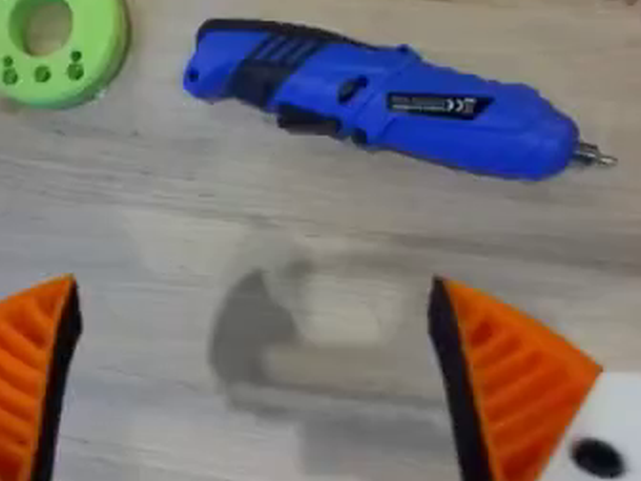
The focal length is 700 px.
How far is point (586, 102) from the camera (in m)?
0.377
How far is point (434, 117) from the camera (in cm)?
34.3
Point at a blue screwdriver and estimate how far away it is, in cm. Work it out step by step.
Location: (344, 88)
Edge pixels: (195, 53), (595, 145)
Apparent span = sqrt((595 - 195)^2 + (145 - 53)^2) = 410 px
True span ≈ 22.0 cm
Depth = focal length * true span / apparent span = 700 * 22.0 / 410 = 37.6 cm
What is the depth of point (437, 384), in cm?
38.5
